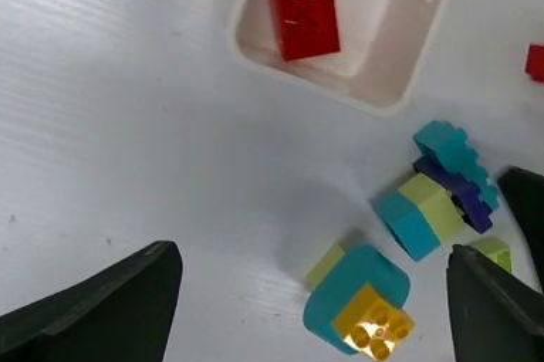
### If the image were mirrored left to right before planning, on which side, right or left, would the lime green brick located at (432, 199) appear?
Left.

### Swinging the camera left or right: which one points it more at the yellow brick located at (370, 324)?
Right.

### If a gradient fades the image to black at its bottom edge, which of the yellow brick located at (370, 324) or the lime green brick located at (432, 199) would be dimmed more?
The yellow brick.

